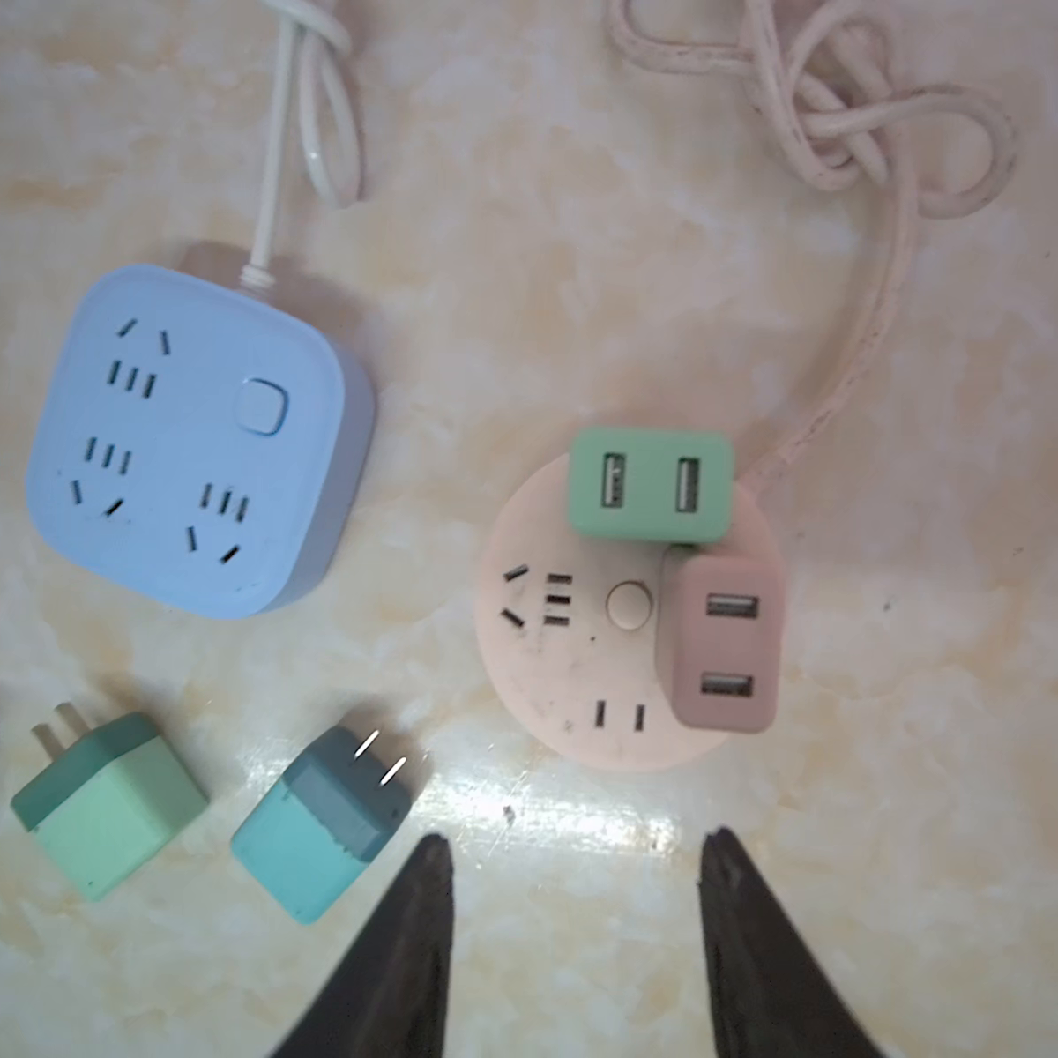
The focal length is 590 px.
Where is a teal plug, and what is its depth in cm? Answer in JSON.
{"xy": [646, 479], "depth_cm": 14.3}
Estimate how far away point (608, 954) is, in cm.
22.1
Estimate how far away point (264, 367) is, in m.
0.191
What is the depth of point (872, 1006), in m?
0.217
